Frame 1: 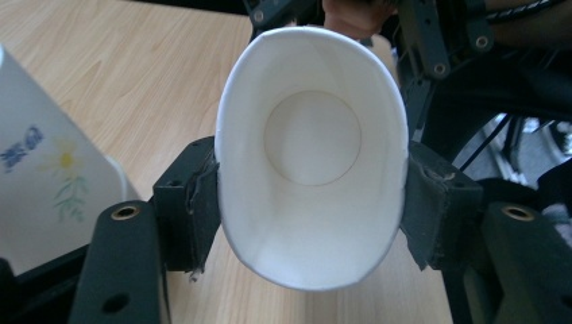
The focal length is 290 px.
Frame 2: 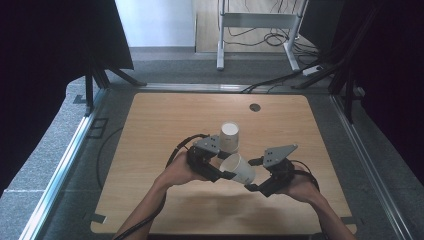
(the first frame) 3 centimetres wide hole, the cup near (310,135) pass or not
no

